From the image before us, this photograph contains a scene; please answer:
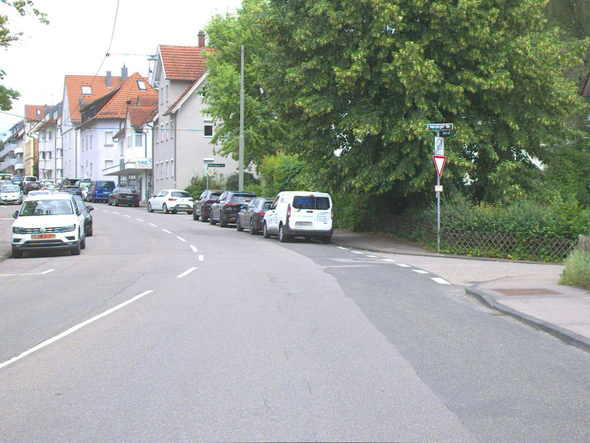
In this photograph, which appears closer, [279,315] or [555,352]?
[555,352]

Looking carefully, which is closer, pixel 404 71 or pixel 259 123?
pixel 404 71

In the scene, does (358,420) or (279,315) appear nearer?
(358,420)

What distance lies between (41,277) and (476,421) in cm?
1879

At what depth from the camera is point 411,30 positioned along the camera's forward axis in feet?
137

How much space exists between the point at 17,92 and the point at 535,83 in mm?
19039

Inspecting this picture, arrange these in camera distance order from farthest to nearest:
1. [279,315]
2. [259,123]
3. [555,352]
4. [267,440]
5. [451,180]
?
[259,123] → [451,180] → [279,315] → [555,352] → [267,440]

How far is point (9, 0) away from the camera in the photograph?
3650 centimetres

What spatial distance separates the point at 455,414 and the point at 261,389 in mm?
1770

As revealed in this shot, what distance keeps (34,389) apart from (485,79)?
110 feet

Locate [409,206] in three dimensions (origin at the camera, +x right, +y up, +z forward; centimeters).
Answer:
(424, 56, 4691)

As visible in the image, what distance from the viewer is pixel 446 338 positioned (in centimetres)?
1420

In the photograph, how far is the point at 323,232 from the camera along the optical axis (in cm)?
4358

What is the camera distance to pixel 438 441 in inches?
316

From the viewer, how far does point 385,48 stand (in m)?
42.1

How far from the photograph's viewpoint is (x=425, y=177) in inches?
1720

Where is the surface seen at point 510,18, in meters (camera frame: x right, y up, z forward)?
(7.36, 6.89, 43.05)

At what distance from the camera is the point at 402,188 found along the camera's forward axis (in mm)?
43154

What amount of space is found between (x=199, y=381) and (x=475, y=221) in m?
30.8

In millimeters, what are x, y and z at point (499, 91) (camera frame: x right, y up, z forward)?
(6903, 4344, 42554)

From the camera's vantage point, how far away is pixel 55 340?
1429 centimetres

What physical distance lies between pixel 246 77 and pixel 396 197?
3229 cm

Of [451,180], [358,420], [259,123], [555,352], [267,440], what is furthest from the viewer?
[259,123]
